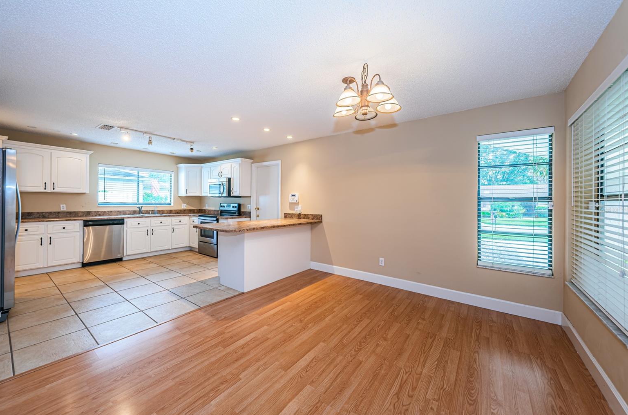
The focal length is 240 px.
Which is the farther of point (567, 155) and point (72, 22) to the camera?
point (567, 155)

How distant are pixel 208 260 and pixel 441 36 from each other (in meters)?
5.22

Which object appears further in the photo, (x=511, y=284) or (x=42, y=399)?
(x=511, y=284)

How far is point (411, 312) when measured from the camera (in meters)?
2.89

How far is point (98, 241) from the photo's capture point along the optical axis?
4668 mm

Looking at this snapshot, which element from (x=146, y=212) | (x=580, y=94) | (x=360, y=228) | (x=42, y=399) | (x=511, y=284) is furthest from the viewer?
(x=146, y=212)

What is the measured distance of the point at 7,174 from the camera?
99.3 inches

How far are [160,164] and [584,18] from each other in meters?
7.17

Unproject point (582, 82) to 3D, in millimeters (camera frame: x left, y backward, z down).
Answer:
(-2301, -2148, -1070)

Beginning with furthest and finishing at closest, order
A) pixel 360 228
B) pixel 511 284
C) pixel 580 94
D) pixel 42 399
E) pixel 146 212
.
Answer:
1. pixel 146 212
2. pixel 360 228
3. pixel 511 284
4. pixel 580 94
5. pixel 42 399

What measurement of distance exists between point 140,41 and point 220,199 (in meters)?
4.99

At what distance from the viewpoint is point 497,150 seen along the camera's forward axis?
2.99 meters

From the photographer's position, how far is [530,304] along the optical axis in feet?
9.13

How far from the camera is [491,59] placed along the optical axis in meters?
2.08

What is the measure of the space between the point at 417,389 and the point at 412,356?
0.38 metres

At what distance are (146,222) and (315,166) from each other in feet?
12.9

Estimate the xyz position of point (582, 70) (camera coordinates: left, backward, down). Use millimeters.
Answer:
(-2297, -2148, -1176)

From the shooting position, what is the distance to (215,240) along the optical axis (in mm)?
5388

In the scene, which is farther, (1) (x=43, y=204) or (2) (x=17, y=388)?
(1) (x=43, y=204)

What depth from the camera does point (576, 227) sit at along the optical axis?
7.63ft

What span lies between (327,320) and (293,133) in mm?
3011

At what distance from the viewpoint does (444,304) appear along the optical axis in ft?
10.3

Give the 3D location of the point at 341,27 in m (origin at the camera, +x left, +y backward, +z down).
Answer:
(-0.18, -1.70, -1.24)
